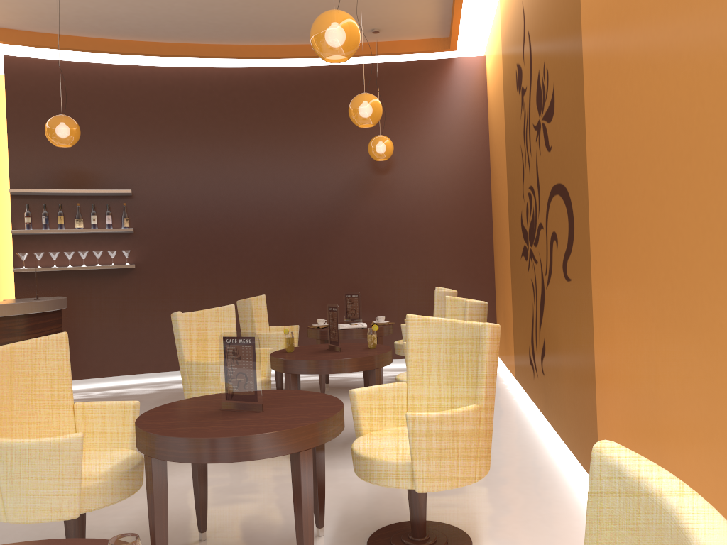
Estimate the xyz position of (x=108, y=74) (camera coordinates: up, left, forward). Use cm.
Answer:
(235, 302, 744)

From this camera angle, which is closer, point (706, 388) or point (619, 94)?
point (706, 388)

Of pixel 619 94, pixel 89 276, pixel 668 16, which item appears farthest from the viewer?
pixel 89 276

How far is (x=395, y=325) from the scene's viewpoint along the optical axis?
786 centimetres

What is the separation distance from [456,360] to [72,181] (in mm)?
5886

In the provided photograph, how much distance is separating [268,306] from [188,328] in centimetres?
312

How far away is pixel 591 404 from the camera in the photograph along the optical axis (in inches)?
129

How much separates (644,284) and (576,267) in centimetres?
110

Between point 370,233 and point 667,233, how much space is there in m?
5.80

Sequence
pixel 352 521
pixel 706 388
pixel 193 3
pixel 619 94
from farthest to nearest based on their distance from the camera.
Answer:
pixel 193 3 > pixel 352 521 > pixel 619 94 > pixel 706 388

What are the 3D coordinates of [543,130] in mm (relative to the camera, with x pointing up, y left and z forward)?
(957, -1216, 4254)

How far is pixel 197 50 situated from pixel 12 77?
6.72ft

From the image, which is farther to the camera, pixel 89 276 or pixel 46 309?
pixel 89 276

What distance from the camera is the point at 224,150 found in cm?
777

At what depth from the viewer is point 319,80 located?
25.8 ft

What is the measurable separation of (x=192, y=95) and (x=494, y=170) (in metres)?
3.76

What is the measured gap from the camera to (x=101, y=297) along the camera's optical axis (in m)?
7.40

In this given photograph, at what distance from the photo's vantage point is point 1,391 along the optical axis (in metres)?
2.77

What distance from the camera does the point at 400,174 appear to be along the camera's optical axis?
7.83 metres

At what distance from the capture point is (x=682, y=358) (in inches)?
80.8

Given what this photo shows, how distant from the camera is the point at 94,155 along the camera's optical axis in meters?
7.38

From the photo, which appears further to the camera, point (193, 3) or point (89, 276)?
point (89, 276)

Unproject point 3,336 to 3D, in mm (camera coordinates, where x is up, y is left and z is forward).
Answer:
(-512, 2864, 5014)
